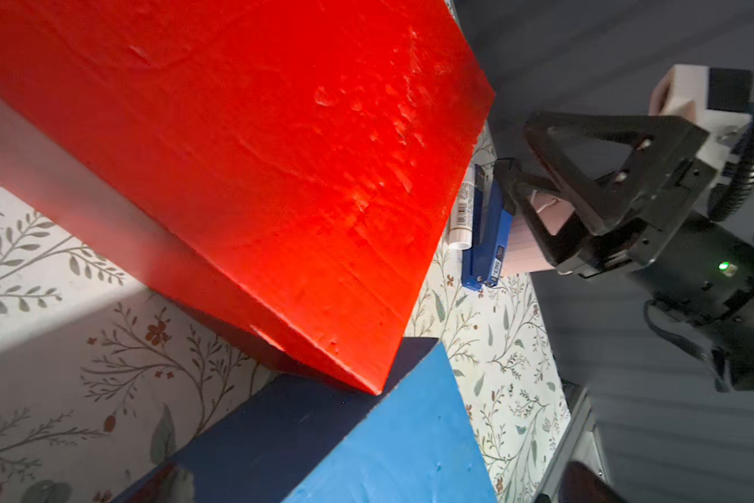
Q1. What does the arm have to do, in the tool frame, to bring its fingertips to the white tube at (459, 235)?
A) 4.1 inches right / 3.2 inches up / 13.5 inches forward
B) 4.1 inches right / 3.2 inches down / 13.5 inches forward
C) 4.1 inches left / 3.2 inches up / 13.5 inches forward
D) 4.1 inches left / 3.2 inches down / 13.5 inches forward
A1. B) 4.1 inches right / 3.2 inches down / 13.5 inches forward

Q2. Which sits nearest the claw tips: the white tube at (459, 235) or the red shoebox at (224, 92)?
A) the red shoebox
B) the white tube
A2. A) the red shoebox

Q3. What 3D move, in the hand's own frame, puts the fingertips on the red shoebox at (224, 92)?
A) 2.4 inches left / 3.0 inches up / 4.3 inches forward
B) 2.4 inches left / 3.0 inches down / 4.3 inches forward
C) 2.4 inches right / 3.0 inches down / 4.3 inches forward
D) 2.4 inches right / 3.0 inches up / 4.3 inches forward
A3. A) 2.4 inches left / 3.0 inches up / 4.3 inches forward

